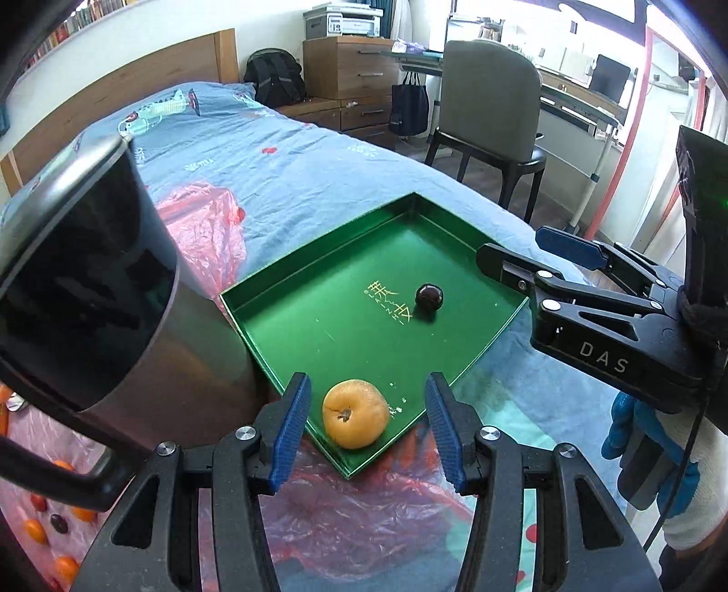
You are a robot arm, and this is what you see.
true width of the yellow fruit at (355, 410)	0.05 m
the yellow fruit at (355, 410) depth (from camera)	0.19 m
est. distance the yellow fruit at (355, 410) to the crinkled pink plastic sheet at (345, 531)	0.10 m
